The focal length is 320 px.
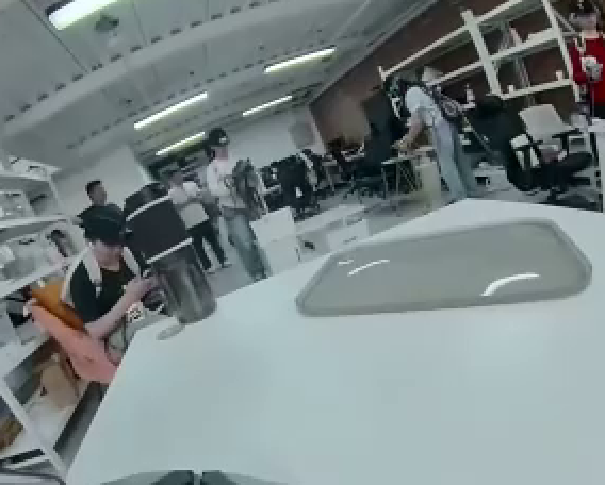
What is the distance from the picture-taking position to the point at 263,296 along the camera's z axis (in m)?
0.57

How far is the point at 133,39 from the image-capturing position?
296.6 centimetres

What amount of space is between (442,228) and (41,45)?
11.033 feet

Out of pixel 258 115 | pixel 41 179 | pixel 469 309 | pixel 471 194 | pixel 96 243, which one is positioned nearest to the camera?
pixel 469 309

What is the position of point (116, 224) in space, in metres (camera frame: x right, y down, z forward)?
(-0.845, -0.115, 1.339)

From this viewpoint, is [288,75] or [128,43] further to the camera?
[288,75]

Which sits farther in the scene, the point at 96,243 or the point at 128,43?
the point at 128,43

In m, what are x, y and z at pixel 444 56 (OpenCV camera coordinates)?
(1.999, -2.528, 4.348)

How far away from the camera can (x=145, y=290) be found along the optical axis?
1390 millimetres

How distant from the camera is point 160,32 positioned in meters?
3.16

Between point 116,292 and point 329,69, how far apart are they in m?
5.87

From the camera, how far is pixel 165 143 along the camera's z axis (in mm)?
4843

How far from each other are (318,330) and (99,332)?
1330 millimetres

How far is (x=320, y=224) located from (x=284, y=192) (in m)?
2.54

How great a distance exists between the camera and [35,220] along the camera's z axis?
77.26 inches

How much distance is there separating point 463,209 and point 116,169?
5.06 meters

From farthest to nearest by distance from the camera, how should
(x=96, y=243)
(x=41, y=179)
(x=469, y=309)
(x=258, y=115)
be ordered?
1. (x=258, y=115)
2. (x=41, y=179)
3. (x=96, y=243)
4. (x=469, y=309)

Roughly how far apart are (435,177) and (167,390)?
16.283ft

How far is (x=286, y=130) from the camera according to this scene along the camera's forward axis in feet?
18.63

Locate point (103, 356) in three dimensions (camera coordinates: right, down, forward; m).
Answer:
(-0.950, 0.536, 1.285)

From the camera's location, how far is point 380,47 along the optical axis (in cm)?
561.7

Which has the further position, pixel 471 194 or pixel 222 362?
pixel 471 194

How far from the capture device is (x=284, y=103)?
565.6 centimetres
